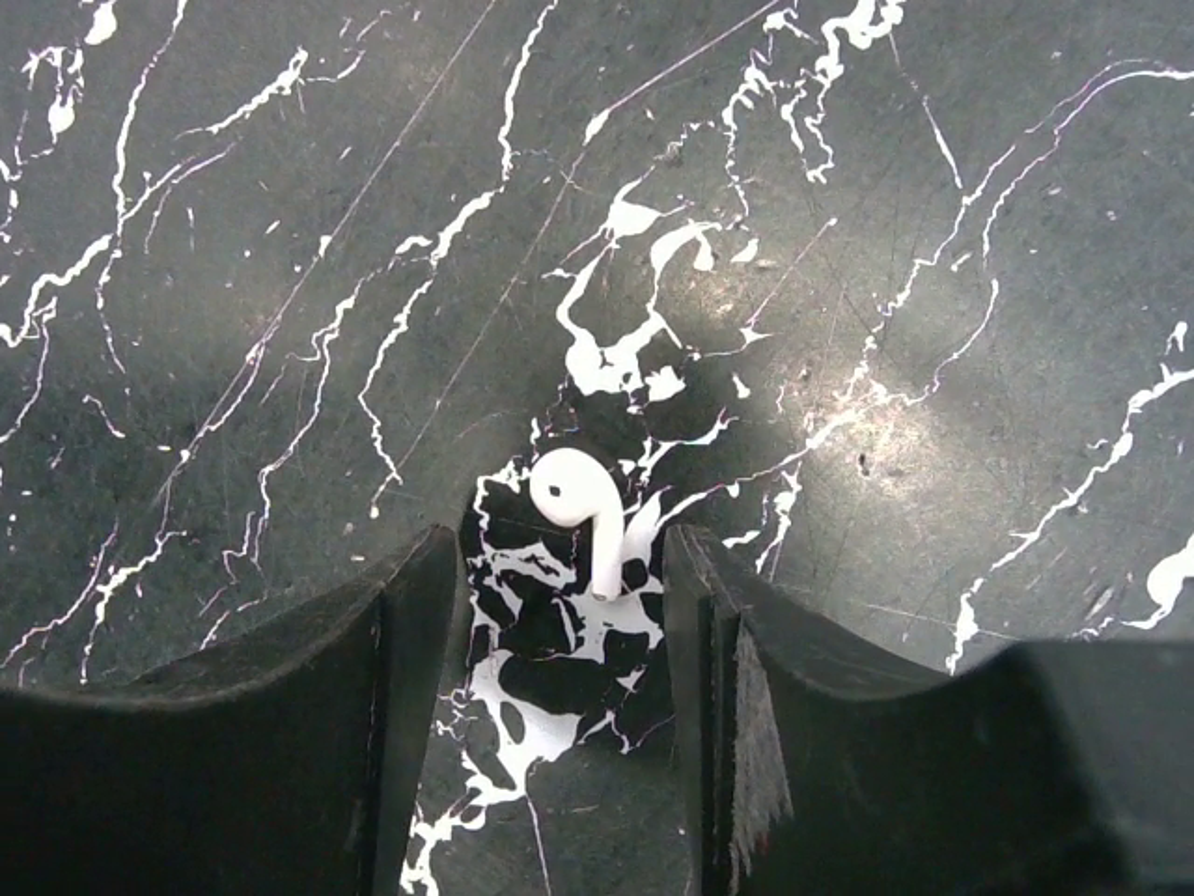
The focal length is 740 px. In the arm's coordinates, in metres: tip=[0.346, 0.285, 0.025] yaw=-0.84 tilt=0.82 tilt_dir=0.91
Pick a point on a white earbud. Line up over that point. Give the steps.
White earbud: pixel (573, 490)
Where the gripper would land: (566, 531)
Error right in the picture ≈ 0.002 m
Error up in the picture ≈ 0.009 m
Picture right, in the arm's axes = (cos(yaw), sin(yaw)) = (cos(-0.84), sin(-0.84)) = (0.667, -0.745)
Picture up, in the arm's axes = (-sin(yaw), cos(yaw)) = (0.745, 0.667)
Move = error right × picture right + error up × picture up = 0.002 × (0.667, -0.745) + 0.009 × (0.745, 0.667) = (0.008, 0.005) m
New position = tip + move = (0.346, 0.285) + (0.008, 0.005) = (0.354, 0.290) m
Distance to move = √(0.008² + 0.005²) = 0.009 m
Lined up to begin with (within 0.02 m)? 0.009 < 0.02, so yes
